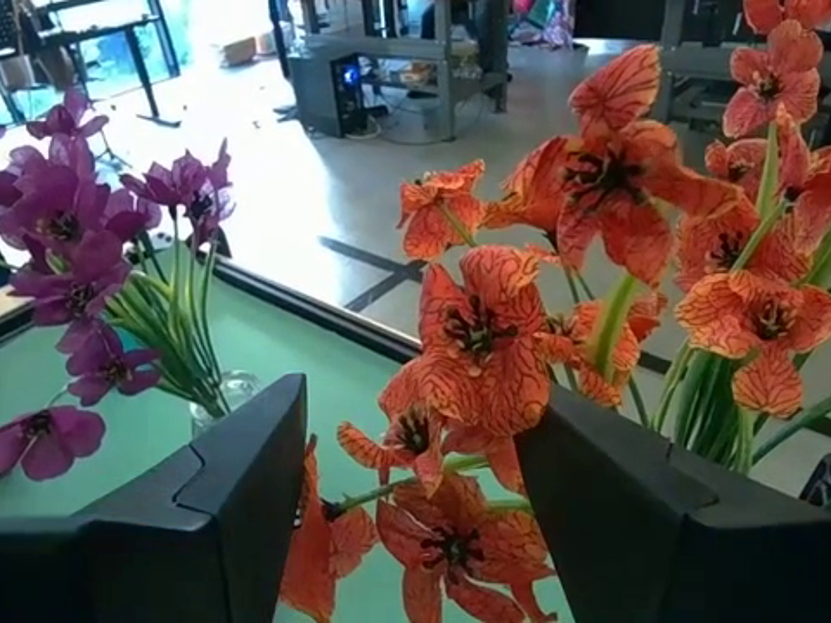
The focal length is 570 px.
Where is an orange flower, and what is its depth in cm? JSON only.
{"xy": [444, 189], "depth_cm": 17.4}
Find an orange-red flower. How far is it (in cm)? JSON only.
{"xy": [482, 319], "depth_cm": 9.0}
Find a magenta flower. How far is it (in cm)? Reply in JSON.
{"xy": [54, 435], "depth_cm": 18.6}
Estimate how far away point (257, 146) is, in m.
3.690
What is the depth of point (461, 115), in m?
3.554
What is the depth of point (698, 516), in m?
0.059
